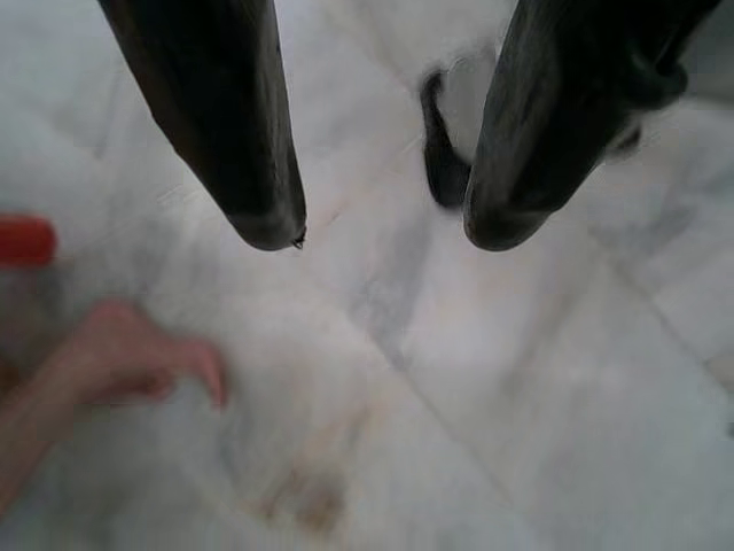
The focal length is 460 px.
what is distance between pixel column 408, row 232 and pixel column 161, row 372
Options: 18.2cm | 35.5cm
35.5cm

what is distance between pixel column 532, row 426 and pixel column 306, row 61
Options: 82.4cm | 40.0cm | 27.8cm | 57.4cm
57.4cm

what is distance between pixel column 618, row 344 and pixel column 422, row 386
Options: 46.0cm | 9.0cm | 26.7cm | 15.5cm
26.7cm

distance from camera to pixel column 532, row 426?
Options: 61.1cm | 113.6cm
61.1cm

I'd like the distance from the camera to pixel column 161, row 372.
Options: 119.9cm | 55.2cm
55.2cm

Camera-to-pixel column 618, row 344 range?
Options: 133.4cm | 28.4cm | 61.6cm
61.6cm

